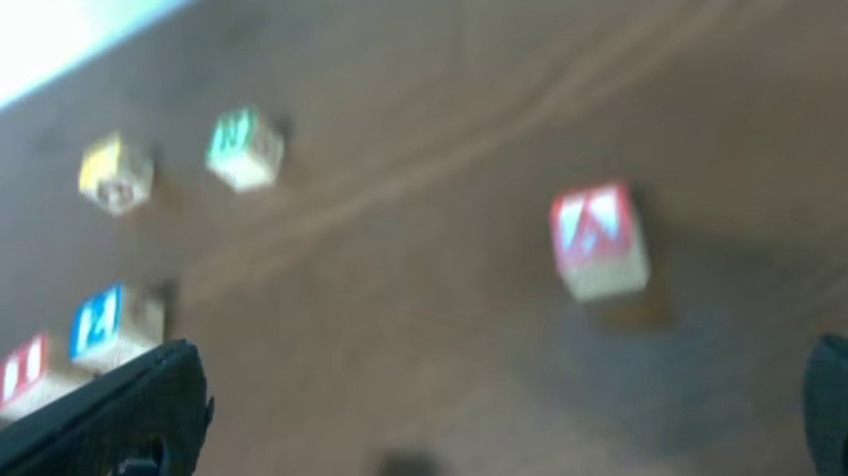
1. Is the yellowish cube near (118, 171) less than 10 centimeters wide from edge to edge?
(1) Yes
(2) No
1
2. To place the yellowish cube near (118, 171) at the red-edged cube near (38, 376), would a person move it down or up in the picture?
(1) down
(2) up
1
